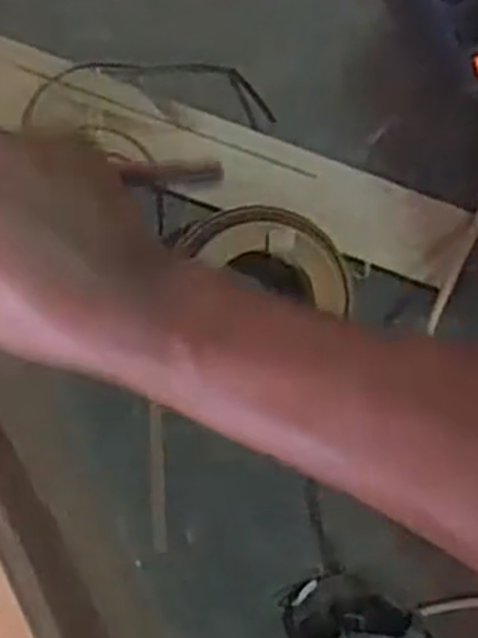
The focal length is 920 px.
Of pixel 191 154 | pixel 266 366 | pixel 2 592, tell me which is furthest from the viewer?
pixel 191 154

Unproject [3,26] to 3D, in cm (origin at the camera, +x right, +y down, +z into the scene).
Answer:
(-23.1, -28.6, 91.5)

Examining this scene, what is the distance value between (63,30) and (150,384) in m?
0.679

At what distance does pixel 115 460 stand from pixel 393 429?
0.642 m

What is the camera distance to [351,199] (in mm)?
940

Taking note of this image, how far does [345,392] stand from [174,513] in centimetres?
66.2

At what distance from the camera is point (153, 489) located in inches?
36.94

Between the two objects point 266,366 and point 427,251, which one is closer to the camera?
point 266,366

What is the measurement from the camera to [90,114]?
2.997 feet

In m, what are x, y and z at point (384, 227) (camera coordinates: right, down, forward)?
(0.146, -0.090, 0.951)

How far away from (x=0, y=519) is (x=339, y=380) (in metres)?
0.173

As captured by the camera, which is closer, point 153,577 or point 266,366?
point 266,366

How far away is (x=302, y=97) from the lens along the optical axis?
94.6cm

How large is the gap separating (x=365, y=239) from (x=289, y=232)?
0.091 metres

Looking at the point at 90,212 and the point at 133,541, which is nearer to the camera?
the point at 90,212

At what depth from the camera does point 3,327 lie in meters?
0.345

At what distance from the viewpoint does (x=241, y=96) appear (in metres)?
0.943

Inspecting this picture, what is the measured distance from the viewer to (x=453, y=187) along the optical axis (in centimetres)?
96.3

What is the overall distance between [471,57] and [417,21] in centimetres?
6.3

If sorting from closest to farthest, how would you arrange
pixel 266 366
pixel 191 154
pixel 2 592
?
pixel 266 366 → pixel 2 592 → pixel 191 154

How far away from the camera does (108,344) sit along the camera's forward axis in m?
0.336

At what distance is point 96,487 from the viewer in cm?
91.5

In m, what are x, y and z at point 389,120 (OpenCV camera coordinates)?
(0.149, -0.198, 0.960)
